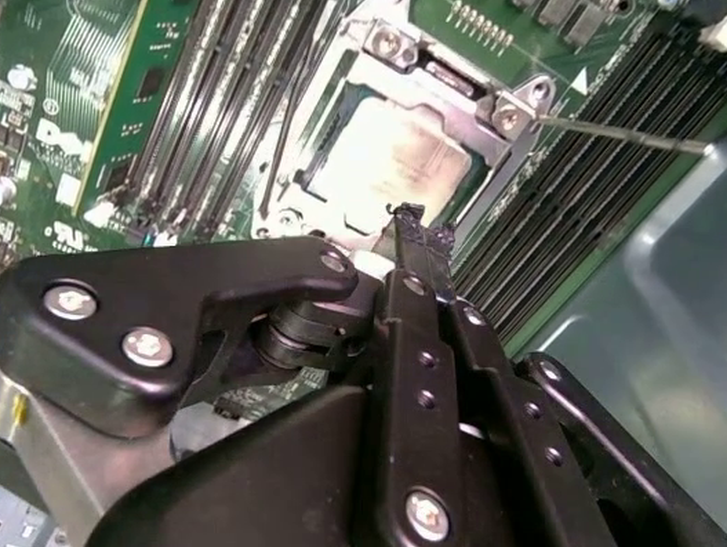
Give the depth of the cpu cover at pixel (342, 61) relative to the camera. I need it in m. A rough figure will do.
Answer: 0.17 metres.
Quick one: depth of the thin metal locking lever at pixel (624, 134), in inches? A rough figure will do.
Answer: 7 inches.
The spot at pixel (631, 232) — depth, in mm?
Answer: 204 millimetres.
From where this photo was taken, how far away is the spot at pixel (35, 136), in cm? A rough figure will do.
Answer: 19 centimetres.
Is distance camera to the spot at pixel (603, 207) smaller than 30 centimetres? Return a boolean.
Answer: True
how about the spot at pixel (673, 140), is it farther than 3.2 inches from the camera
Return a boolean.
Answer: True
